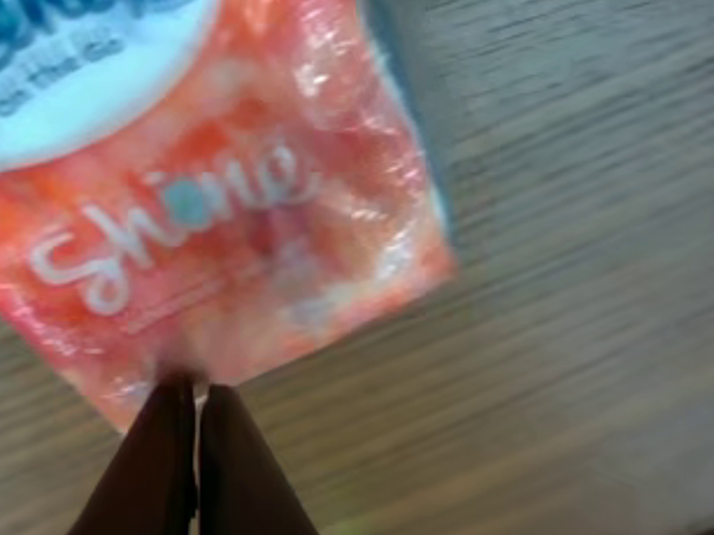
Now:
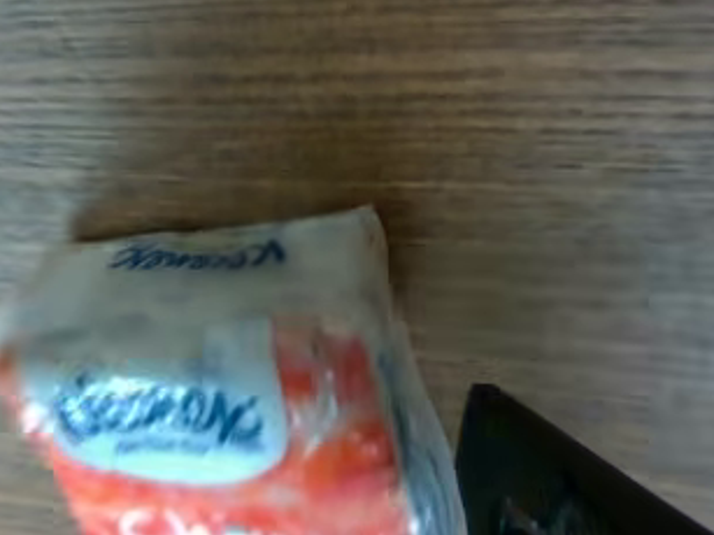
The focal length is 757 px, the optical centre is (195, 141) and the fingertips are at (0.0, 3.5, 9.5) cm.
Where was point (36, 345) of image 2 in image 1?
out of view
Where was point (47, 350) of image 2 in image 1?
out of view
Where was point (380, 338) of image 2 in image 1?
out of view
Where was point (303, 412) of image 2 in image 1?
out of view
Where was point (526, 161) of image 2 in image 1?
out of view
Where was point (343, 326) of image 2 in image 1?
out of view
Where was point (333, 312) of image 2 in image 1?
out of view
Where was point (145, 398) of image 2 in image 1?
out of view
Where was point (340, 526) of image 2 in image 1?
[305, 83]
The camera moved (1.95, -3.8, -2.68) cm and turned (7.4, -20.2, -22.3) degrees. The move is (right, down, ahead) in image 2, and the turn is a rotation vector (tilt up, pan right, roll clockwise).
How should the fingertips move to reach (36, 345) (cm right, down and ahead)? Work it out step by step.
Same point in image 1: out of view, so can't triangulate
Estimated depth ≈ 9.5 cm
Right of the camera = (x − centre x) × depth ÷ focal length = (36 − 195) × 9.5 ÷ 757 = -2.0 cm
Down from the camera = (y − centre y) × depth ÷ focal length = (345 − 141) × 9.5 ÷ 757 = 2.6 cm
From the fingertips = (right, down, depth) − fingertips = (-2.0, 2.6, 9.5) − (0.0, 3.5, 9.5) = (-2.0, -0.9, 0.0) cm
Between the fingers? yes
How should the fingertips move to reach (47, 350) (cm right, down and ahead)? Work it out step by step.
Same point in image 1: out of view, so can't triangulate
Estimated depth ≈ 9.3 cm
Right of the camera = (x − centre x) × depth ÷ focal length = (47 − 195) × 9.3 ÷ 757 = -1.8 cm
Down from the camera = (y − centre y) × depth ÷ focal length = (350 − 141) × 9.3 ÷ 757 = 2.6 cm
From the fingertips = (right, down, depth) − fingertips = (-1.8, 2.6, 9.3) − (0.0, 3.5, 9.5) = (-1.8, -0.9, -0.2) cm
Between the fingers? yes
